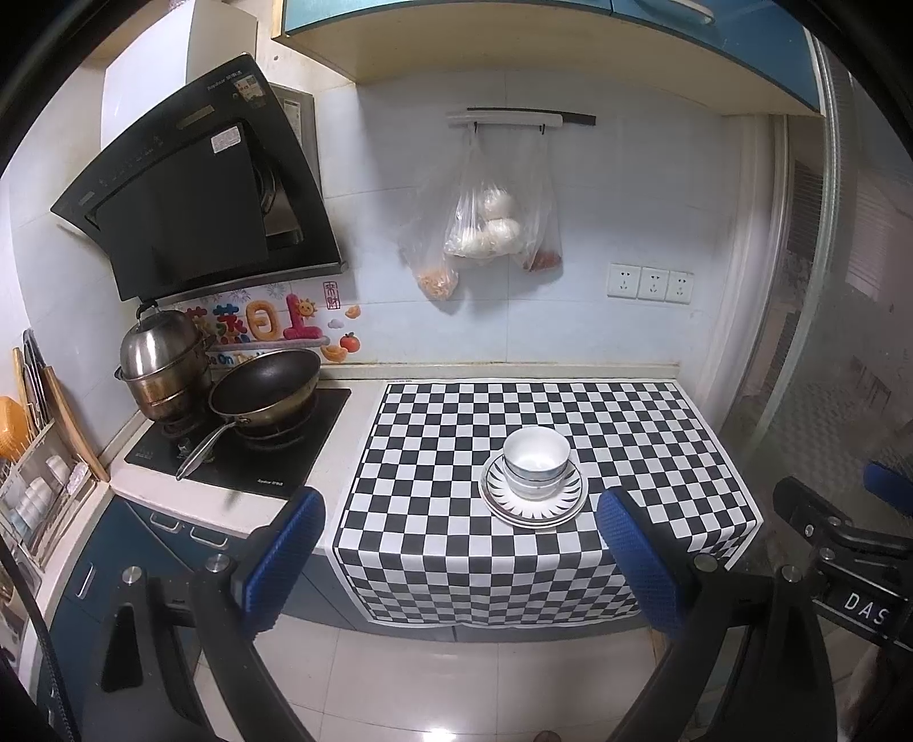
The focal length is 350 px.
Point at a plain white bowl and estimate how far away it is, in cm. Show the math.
Location: (537, 452)
Edge pixels: (503, 452), (569, 455)
Size in the image = √((569 − 503)² + (455 − 452)²) = 66 px
Real size ≈ 11.2 cm
Distance = focal length × real size / size in the image = 350 × 11.2 / 66 = 59.4 cm
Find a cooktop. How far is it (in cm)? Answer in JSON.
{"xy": [239, 467], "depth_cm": 69.2}
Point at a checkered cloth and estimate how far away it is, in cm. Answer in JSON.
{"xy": [420, 547], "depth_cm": 54.4}
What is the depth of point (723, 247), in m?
0.697
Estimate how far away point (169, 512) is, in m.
0.572
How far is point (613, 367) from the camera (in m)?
0.936
